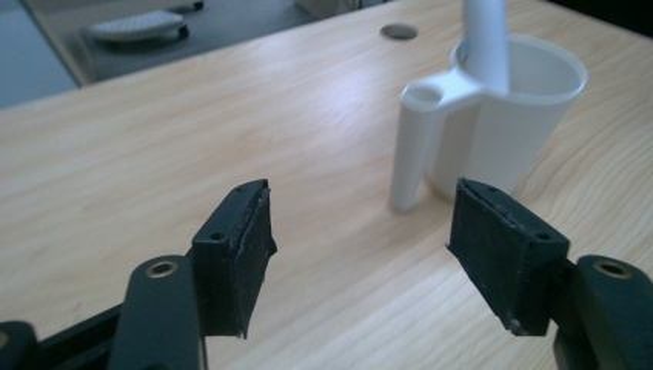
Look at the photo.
> For this photo, is point 407,119 or point 518,82 closer to the camera?
(A) point 407,119 (B) point 518,82
A
> What is the depth value of the side tube near 416,145?
(A) 35.0 centimeters (B) 18.7 centimeters
B
> Give me the range from the camera to point 635,131.
(A) 30.4 centimeters (B) 14.9 centimeters (C) 62.1 centimeters
A
> what depth is point 421,39 at
(A) 29.4 centimeters (B) 42.5 centimeters
B
> Checking: how far is point 140,256 from my camera right now?
(A) 47.5 centimeters (B) 22.5 centimeters
B
> What's the distance to point 111,117 from the camera position?
(A) 10.3 centimeters (B) 5.8 centimeters (C) 18.3 centimeters (D) 32.6 centimeters
D
> I'd like the distance from the camera to point 541,67.
(A) 21.5 centimeters (B) 35.5 centimeters
A
